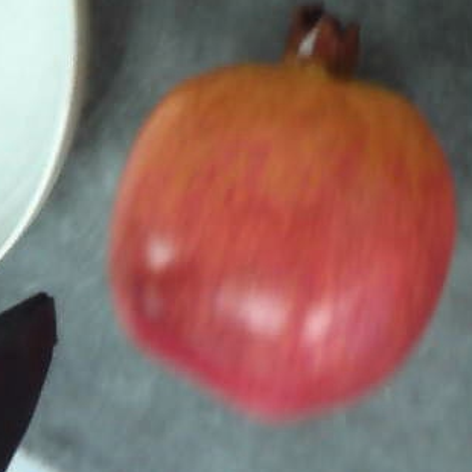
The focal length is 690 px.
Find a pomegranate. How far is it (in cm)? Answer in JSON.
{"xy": [285, 221], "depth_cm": 12.5}
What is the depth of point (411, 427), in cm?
20.4
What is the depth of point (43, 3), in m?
0.20
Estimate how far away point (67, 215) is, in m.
0.22
